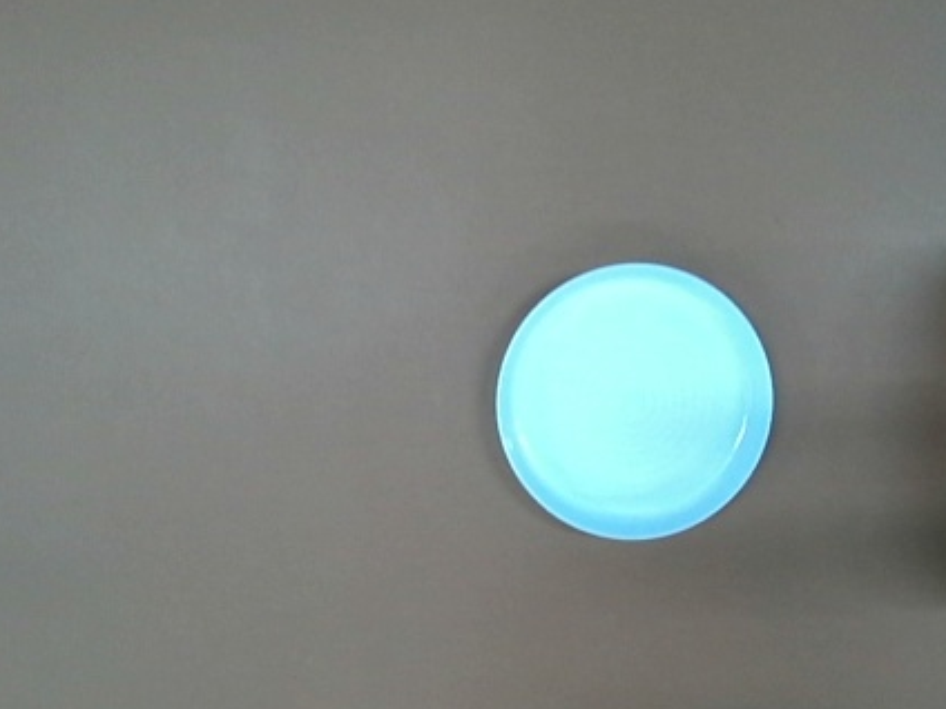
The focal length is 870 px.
The span of the blue plate from edge to edge is 18.5 cm.
The depth of the blue plate is 59.8 cm.
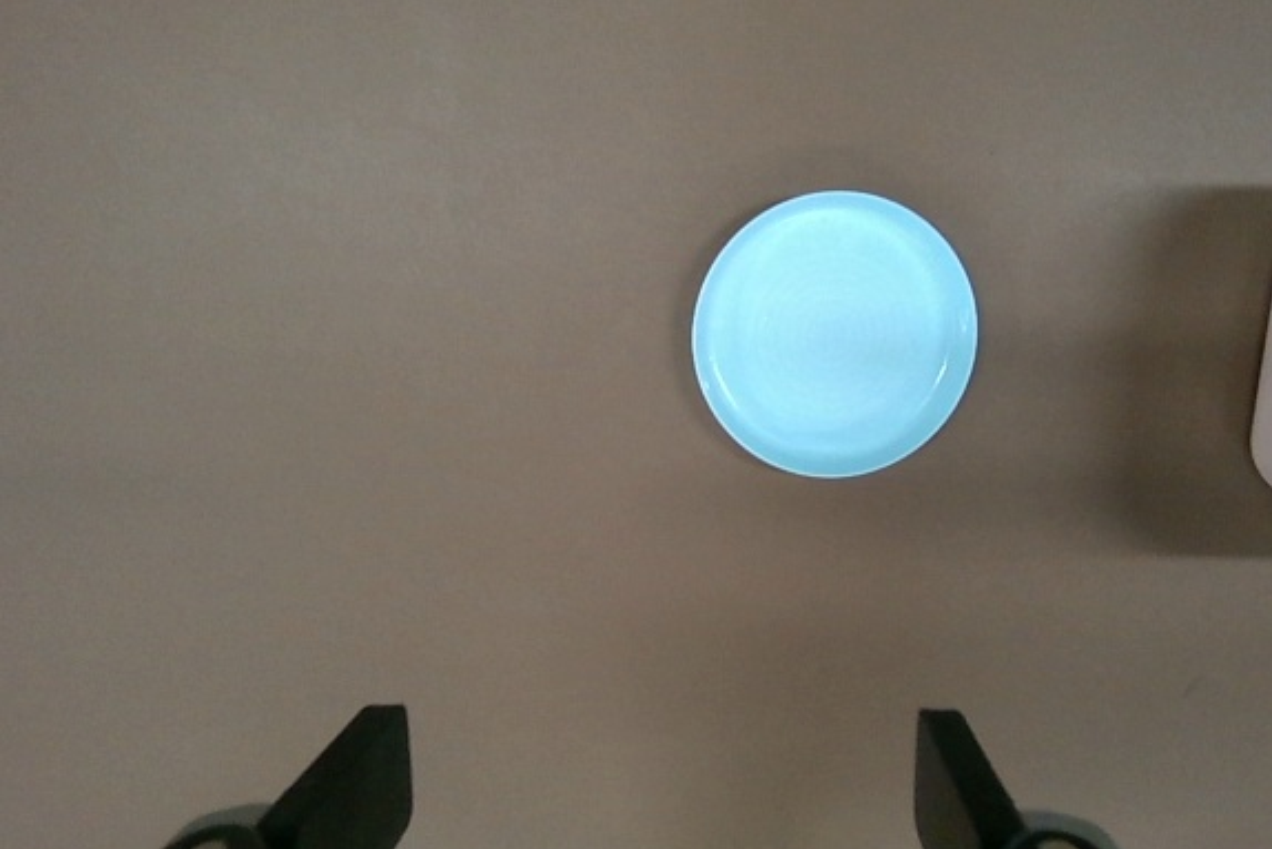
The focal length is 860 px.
The depth of the blue plate is 57.1 cm.
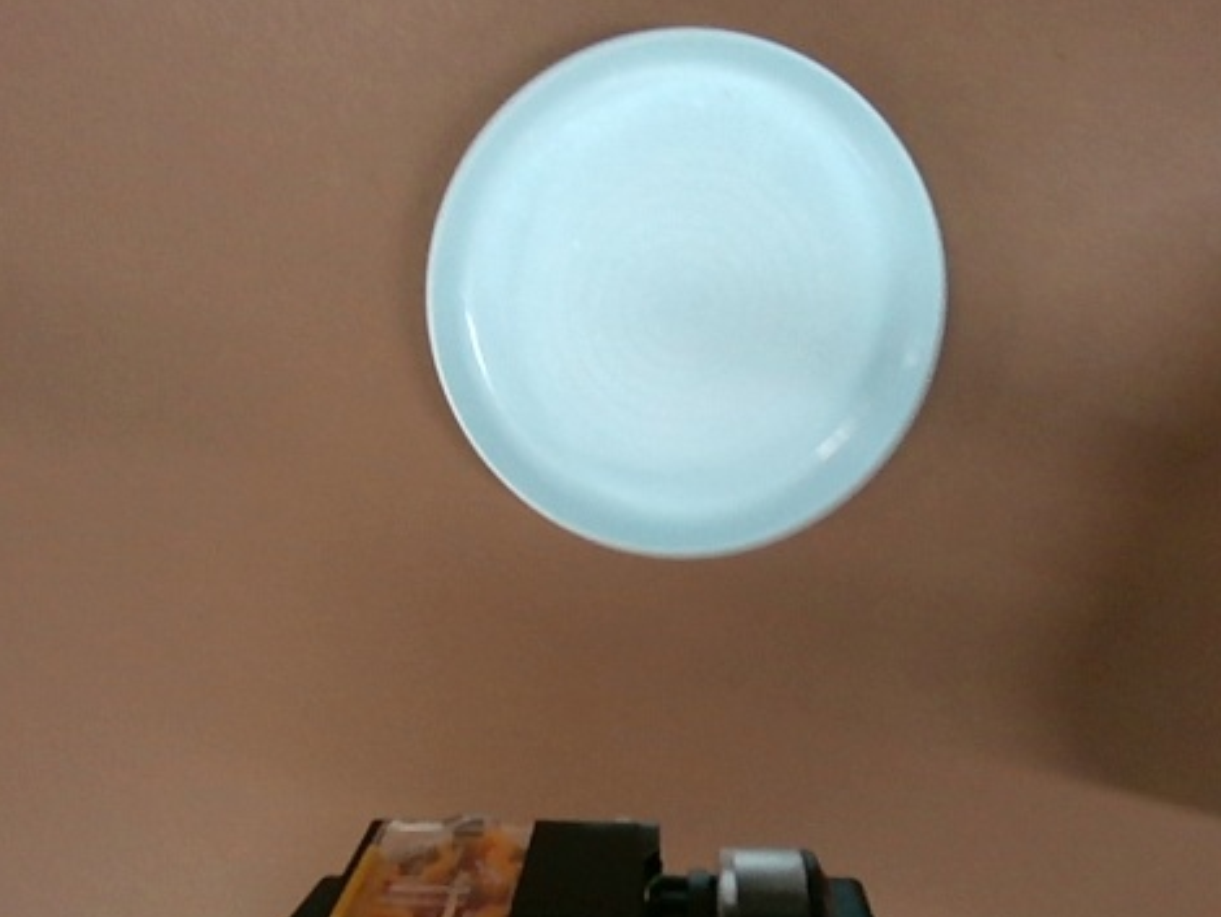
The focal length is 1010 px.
The depth of the light blue plate is 37.5 cm.
